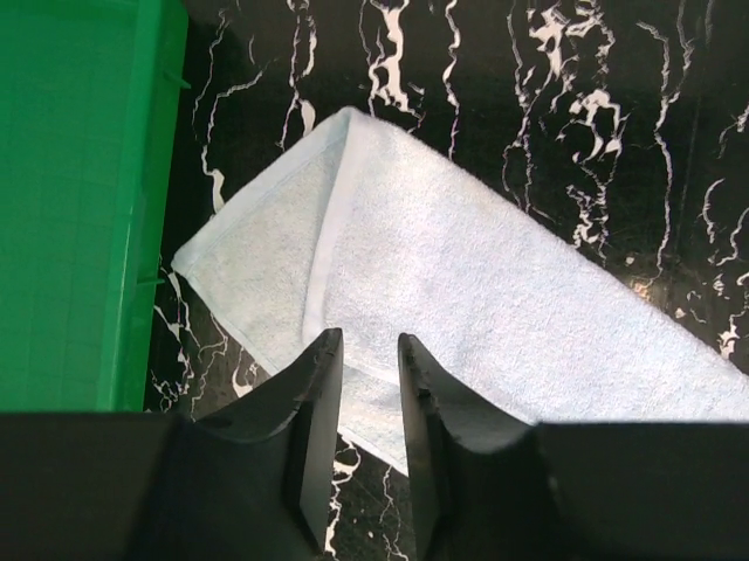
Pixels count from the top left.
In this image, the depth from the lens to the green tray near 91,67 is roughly 292 millimetres.
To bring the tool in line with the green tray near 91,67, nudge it left.
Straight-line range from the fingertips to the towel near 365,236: 157 millimetres.
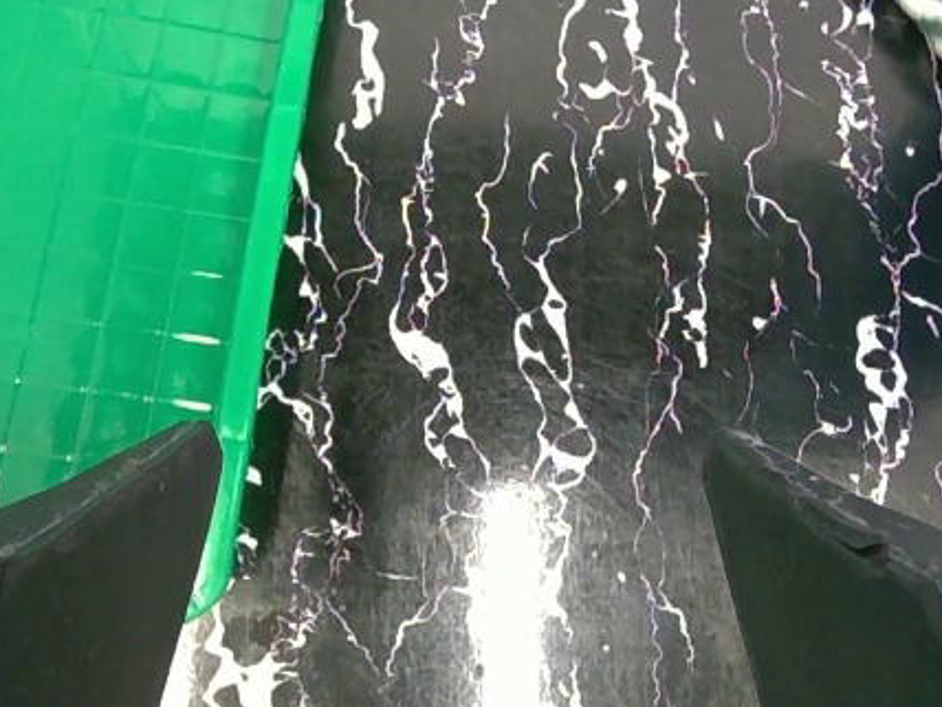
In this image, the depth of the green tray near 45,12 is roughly 369 millimetres.
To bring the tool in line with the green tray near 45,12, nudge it left.
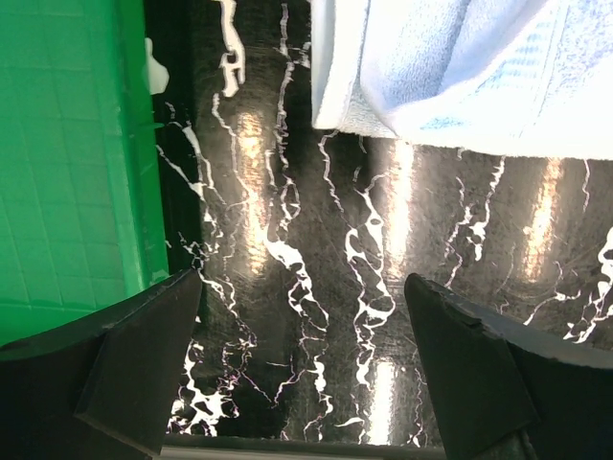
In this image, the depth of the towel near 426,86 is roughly 183 millimetres.
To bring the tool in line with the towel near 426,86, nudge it right.
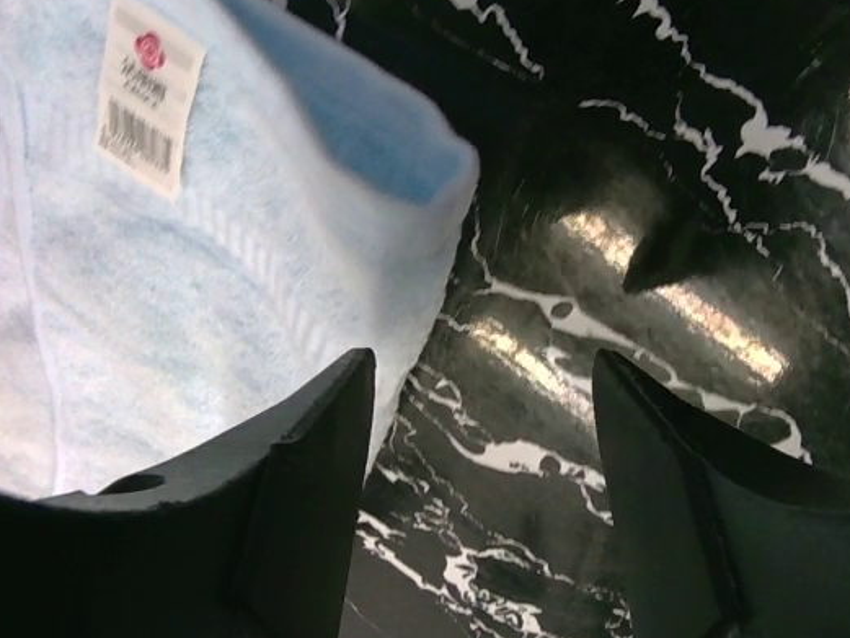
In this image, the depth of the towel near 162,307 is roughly 225 millimetres.
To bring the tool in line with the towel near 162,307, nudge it left.
